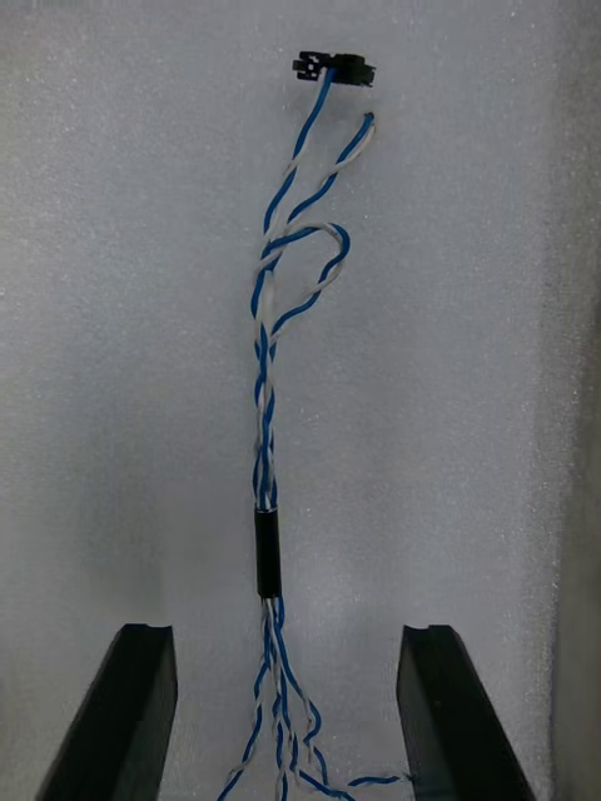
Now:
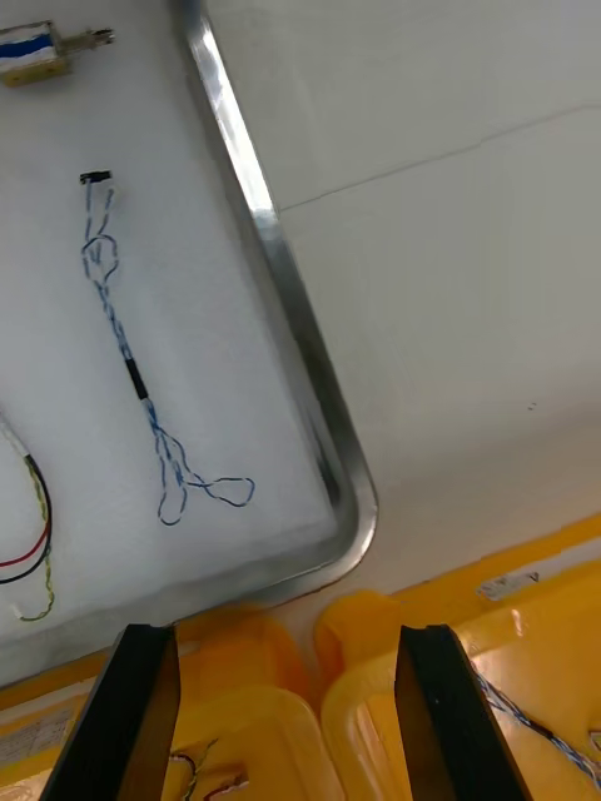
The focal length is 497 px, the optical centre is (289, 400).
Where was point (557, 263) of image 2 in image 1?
out of view
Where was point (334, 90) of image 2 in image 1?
out of view
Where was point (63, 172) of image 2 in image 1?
[266, 30]
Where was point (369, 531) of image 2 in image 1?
out of view
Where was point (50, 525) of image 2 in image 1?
out of view
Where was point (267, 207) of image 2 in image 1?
out of view
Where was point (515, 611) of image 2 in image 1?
out of view
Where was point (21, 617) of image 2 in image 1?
out of view
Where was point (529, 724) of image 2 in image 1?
out of view
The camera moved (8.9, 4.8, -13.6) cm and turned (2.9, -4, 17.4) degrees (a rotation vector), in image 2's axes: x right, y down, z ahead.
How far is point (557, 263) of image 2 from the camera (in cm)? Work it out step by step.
In image 1: out of view, so can't triangulate
Depth ≈ 25.9 cm
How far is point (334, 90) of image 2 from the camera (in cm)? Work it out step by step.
In image 1: out of view, so can't triangulate
Depth ≈ 23.8 cm
